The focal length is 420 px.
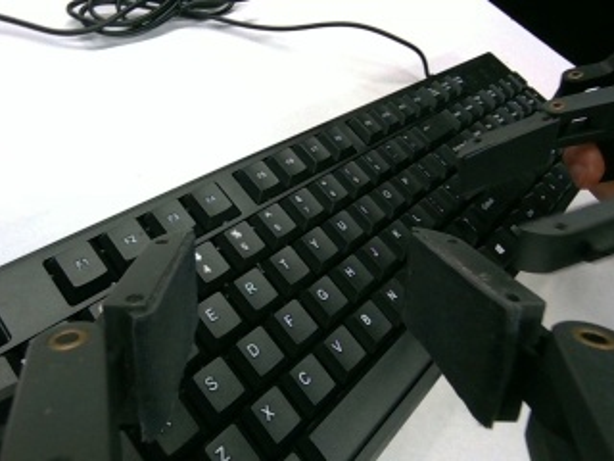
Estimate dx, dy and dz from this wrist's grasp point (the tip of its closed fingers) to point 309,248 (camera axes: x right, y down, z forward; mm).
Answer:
(2, 0, 64)

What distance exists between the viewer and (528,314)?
0.236 feet

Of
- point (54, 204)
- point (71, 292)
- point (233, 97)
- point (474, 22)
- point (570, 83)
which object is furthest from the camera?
point (474, 22)

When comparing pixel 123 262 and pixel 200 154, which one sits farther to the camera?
pixel 200 154

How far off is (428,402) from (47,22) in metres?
0.280

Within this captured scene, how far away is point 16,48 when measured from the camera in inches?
7.97

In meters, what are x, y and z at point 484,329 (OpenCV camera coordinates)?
(0.031, 0.018, 0.078)

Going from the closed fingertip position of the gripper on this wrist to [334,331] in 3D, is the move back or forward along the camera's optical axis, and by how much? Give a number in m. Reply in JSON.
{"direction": "forward", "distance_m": 0.049}

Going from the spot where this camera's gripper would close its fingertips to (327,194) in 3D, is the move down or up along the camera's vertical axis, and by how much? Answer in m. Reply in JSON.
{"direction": "up", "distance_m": 0.024}

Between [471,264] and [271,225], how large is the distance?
102mm

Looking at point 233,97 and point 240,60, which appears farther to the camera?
point 240,60

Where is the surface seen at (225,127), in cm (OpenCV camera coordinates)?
(-4.6, -5.8, 23.0)

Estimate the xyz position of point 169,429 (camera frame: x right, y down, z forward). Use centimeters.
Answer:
(-4.0, 5.8, 11.8)

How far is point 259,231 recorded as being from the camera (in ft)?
0.579

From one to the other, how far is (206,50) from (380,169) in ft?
0.451

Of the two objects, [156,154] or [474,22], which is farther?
[474,22]

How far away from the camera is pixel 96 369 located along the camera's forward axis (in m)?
0.058

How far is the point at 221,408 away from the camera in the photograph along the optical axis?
130 millimetres

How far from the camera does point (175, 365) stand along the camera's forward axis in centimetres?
8.5

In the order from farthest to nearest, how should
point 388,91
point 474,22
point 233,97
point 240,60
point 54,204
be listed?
point 474,22
point 388,91
point 240,60
point 233,97
point 54,204

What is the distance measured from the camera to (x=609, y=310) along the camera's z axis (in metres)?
0.272

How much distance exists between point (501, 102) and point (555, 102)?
155mm

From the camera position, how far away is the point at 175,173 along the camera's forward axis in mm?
199

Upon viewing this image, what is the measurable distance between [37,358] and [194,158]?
0.161m

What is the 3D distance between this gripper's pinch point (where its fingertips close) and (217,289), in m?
0.055

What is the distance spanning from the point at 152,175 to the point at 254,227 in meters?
0.059

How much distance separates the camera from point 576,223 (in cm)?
14.5
